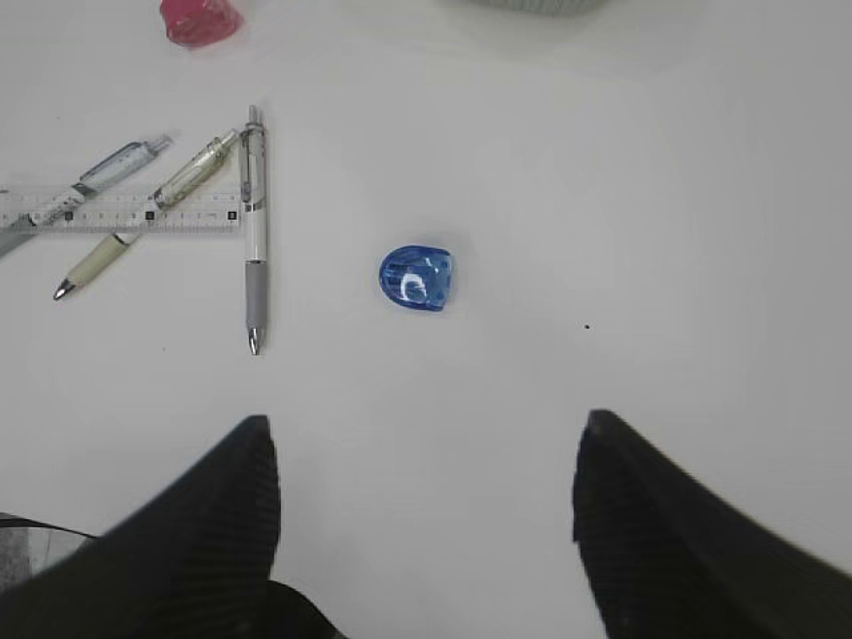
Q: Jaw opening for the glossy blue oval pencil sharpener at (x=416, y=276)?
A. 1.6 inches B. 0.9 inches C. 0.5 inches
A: A
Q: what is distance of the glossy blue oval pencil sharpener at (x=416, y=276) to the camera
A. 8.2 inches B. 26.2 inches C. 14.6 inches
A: C
